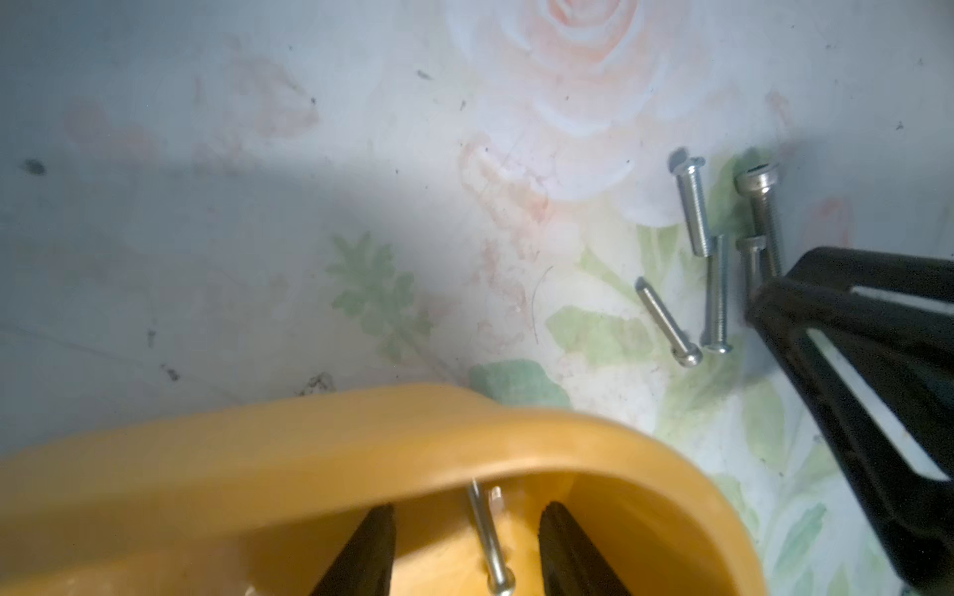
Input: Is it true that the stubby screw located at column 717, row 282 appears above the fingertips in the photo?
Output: Yes.
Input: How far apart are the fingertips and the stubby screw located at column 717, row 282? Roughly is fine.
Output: The stubby screw located at column 717, row 282 is 122 mm away.
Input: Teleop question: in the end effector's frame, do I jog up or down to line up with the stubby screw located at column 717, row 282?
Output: Shift up.
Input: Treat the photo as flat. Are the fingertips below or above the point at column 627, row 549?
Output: In the photo, the fingertips are above the point at column 627, row 549.
